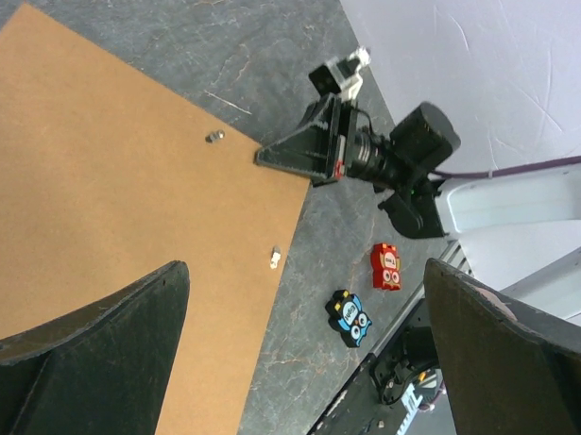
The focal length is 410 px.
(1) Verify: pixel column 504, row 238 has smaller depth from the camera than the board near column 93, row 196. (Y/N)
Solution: N.
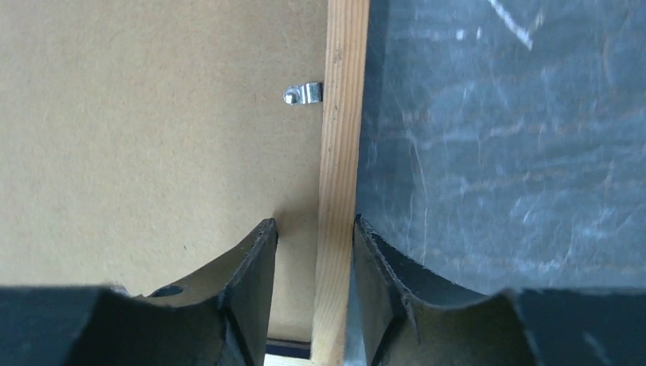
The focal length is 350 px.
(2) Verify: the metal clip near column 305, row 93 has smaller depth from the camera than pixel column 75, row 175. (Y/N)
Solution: Y.
